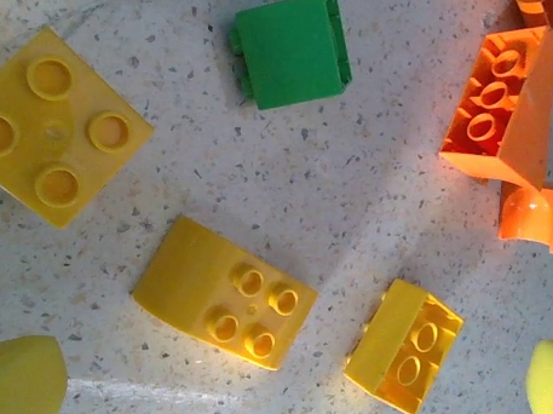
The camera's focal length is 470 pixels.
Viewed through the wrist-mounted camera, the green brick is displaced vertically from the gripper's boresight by 4.5cm up.
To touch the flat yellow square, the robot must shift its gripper 5.3cm left, 4.0cm up and 2.5cm forward.
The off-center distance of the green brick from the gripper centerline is 0.2cm left.
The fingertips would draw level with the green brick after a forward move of 8.1cm.
